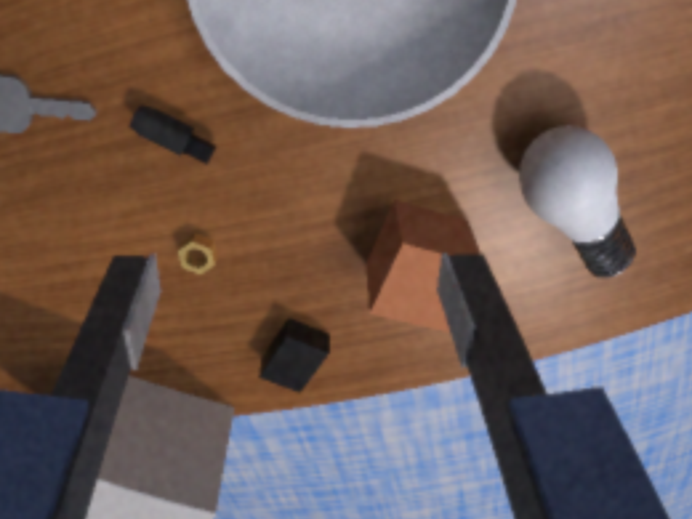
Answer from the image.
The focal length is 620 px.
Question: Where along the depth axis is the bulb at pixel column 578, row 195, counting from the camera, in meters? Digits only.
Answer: 0.231

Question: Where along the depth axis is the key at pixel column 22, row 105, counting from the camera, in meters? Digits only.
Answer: 0.244

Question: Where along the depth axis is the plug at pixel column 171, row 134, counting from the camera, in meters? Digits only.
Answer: 0.243

